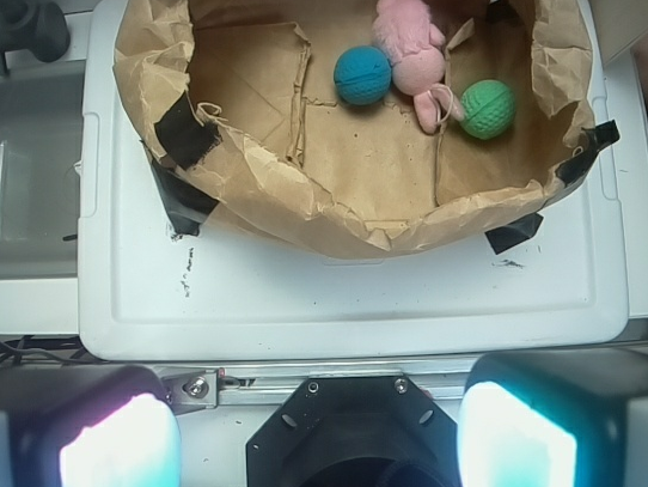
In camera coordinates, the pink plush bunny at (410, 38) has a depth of twenty-seven centimetres.
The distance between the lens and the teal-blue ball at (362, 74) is twenty-seven centimetres.
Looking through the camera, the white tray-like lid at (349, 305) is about twenty-eight centimetres away.
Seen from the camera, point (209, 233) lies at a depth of twenty-nine centimetres.
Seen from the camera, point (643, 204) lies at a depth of thirty centimetres.
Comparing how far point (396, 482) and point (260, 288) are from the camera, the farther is point (260, 288).
